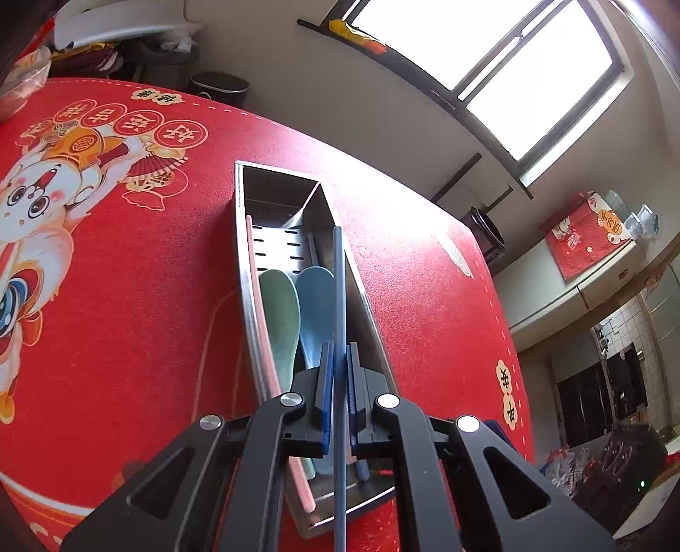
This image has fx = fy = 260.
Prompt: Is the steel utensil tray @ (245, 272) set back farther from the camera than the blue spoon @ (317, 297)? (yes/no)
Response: No.

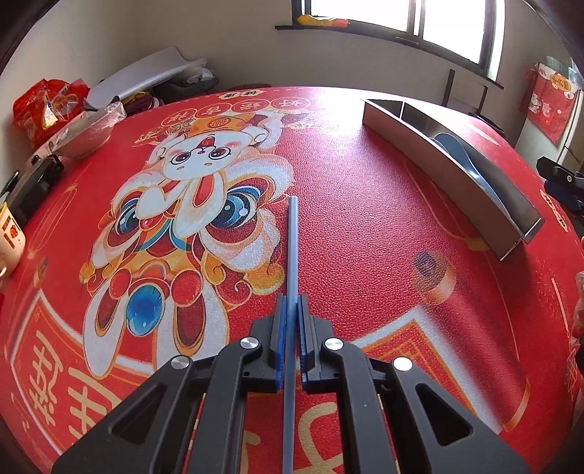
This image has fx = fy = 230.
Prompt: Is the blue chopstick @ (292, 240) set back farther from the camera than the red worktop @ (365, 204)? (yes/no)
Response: No.

